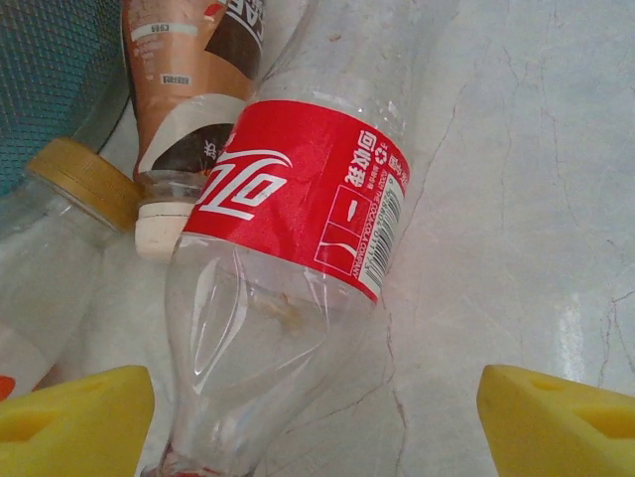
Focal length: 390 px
[INFO] claw tip to the red label at (305, 189) distance (centimeters): 4.9
[INFO] the pink-labelled bottle offset left or right of the jaws (centimeters; count right as positive): -0.9
[INFO] camera-to-pink-labelled bottle distance (centimeters): 9.9
[INFO] the pink-labelled bottle vertical offset from gripper line, end-effector frame (centimeters; use signs: + is down): -2.3
